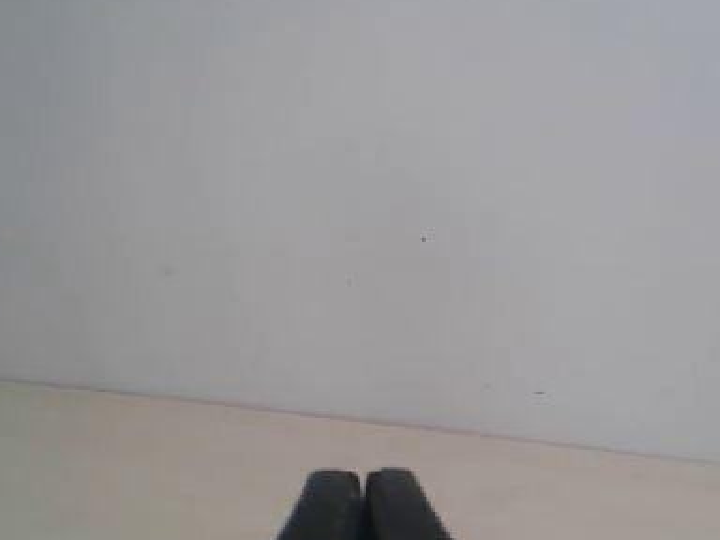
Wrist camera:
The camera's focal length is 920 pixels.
### At what distance from the camera does point 642,520 appear? Tell me briefly.
59.0 cm from the camera.

### Report the depth value at point 6,239. Tell me briefly.
Estimated at 81.2 cm.

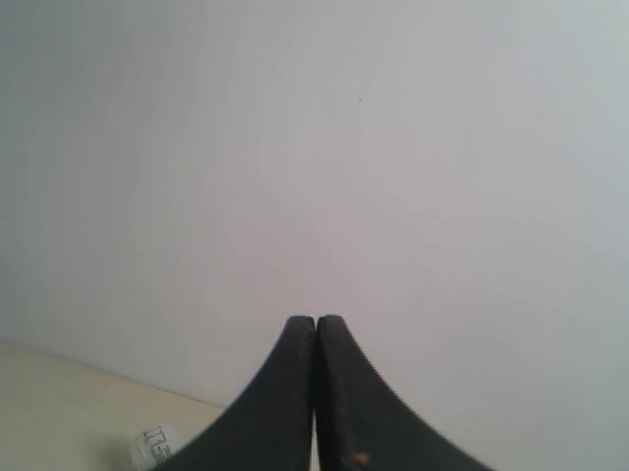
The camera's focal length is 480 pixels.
### At what distance from the camera does point 150,296 appear? Tell me briefly.
82.3 cm from the camera.

### Report the depth value at point 596,292. Tell me briefly.
Estimated at 63.3 cm.

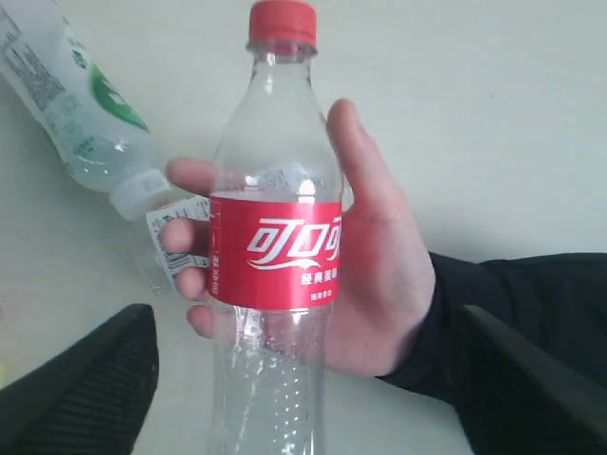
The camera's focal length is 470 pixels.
### At what distance from the camera does point 64,130 appear? Tell me briefly.
32.3 cm from the camera.

### Report the depth value at point 589,363. Tell me briefly.
Estimated at 25.8 cm.

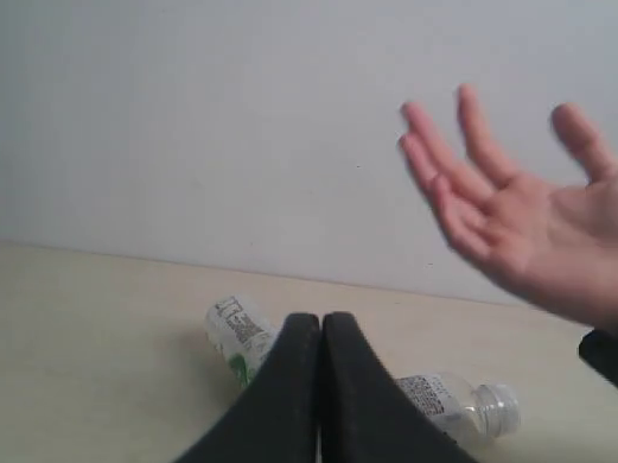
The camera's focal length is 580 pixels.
### At what distance from the camera does point 161,394 appear? Tell me briefly.
58.7 cm from the camera.

### Report the depth value at point 151,416. Tell me briefly.
Estimated at 55.7 cm.

